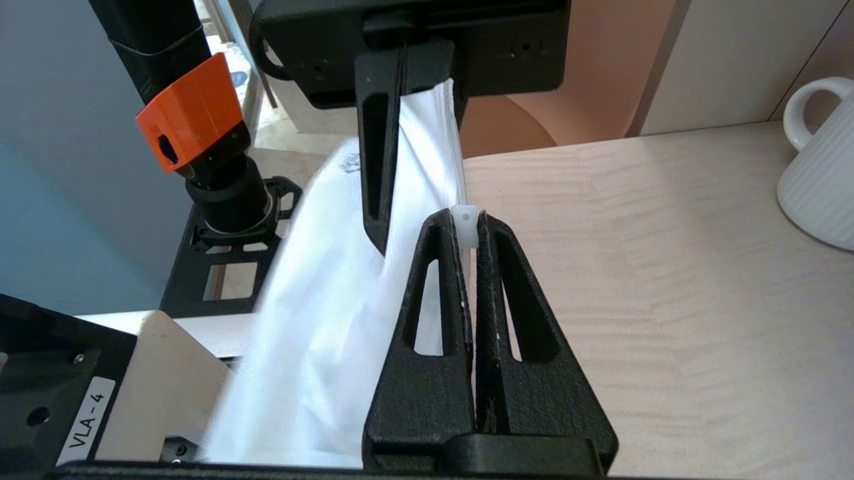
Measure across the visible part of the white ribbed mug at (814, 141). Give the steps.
True span ≈ 12.2 cm
Edge pixels: (814, 81), (814, 238)
Apparent span = 238 - 81 = 157 px
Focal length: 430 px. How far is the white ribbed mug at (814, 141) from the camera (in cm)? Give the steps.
Distance from the camera = focal length * true span / apparent span = 430 * 12.2 / 157 = 33.4 cm
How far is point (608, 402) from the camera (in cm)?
25.7
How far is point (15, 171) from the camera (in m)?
0.721
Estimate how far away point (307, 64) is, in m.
0.176
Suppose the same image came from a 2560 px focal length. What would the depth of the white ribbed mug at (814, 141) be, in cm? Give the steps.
Distance from the camera = focal length * true span / apparent span = 2560 * 12.2 / 157 = 198.9 cm
